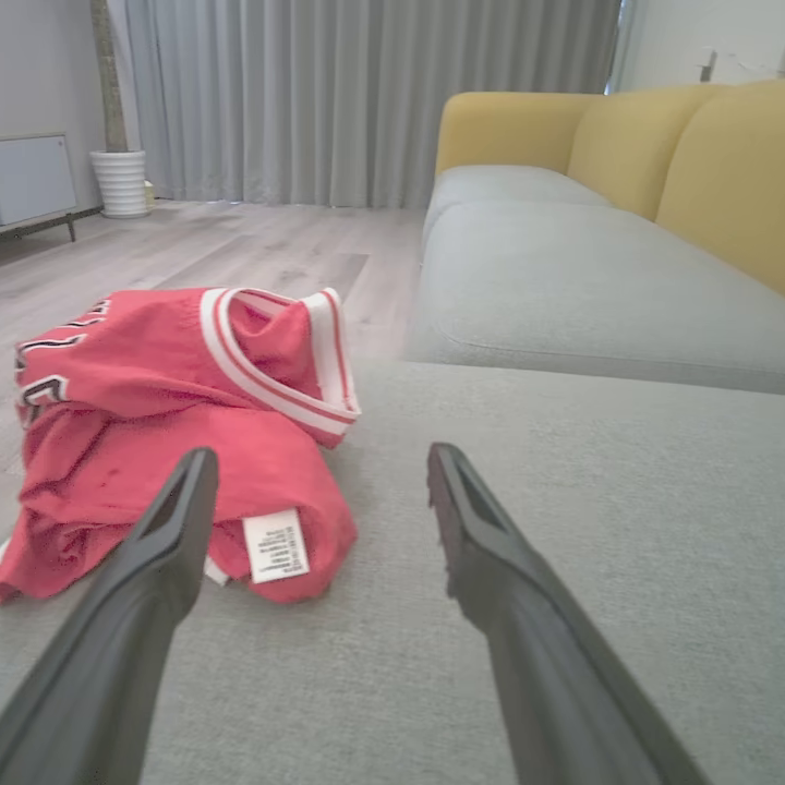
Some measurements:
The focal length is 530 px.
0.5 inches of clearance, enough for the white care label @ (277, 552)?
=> No
